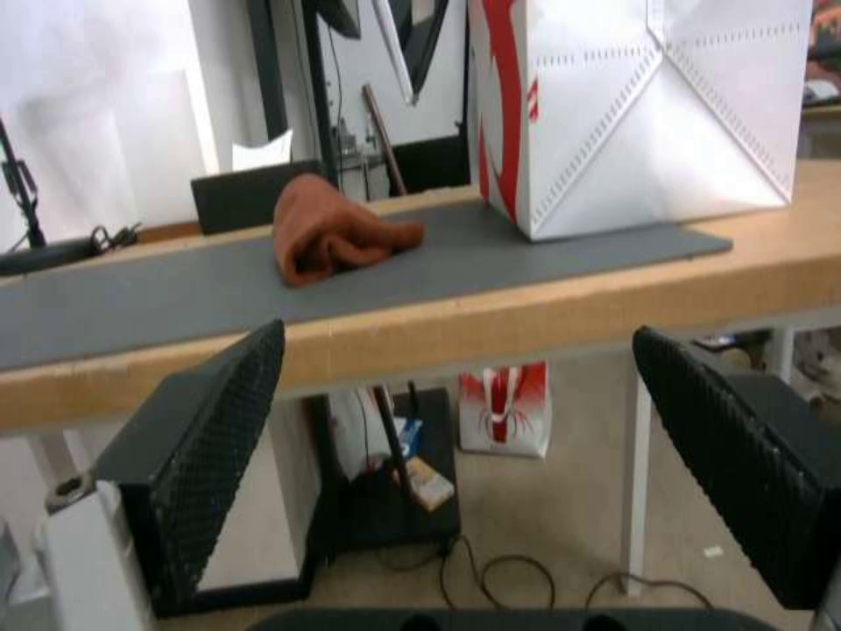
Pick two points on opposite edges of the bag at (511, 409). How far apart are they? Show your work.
Actual size ≈ 29.9 cm
Endpoints: (459, 409), (551, 409)
Apparent size = 551 − 459 = 92 px
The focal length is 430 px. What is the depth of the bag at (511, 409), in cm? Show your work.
Depth = focal length × actual size ÷ apparent size = 430 × 29.9 ÷ 92 = 139.8 cm
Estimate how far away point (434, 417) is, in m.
1.541
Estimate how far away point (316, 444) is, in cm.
122.0
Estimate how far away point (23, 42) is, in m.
0.863
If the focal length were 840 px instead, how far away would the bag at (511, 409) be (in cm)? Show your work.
Depth = focal length × actual size ÷ apparent size = 840 × 29.9 ÷ 92 = 273.0 cm
